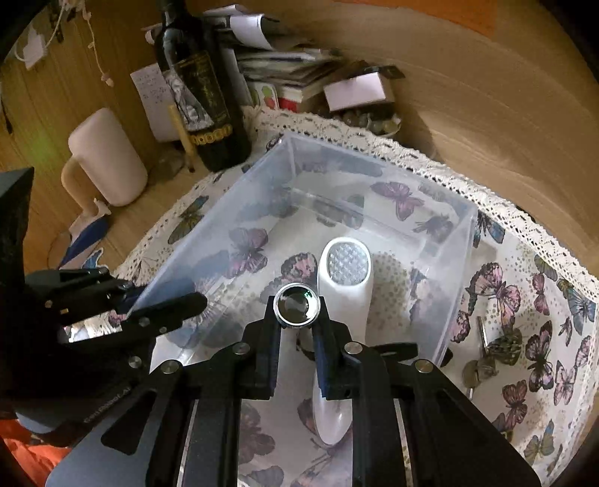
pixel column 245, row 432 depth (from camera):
13.0 cm
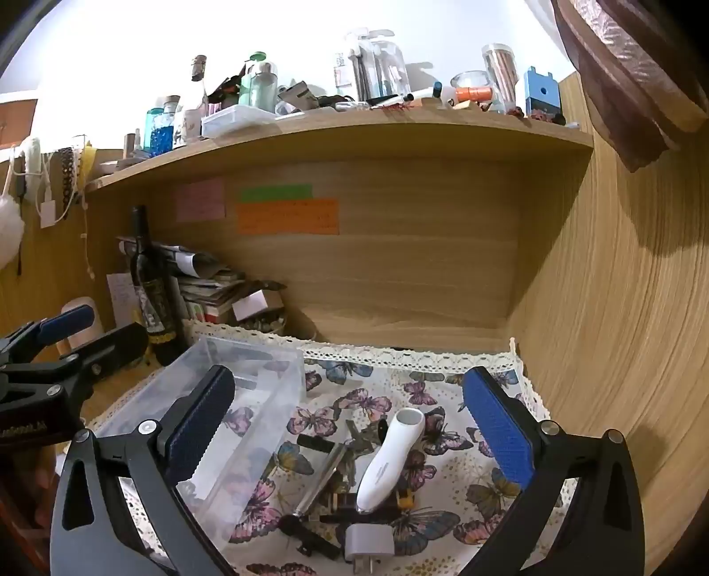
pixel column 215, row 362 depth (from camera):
37.9 cm
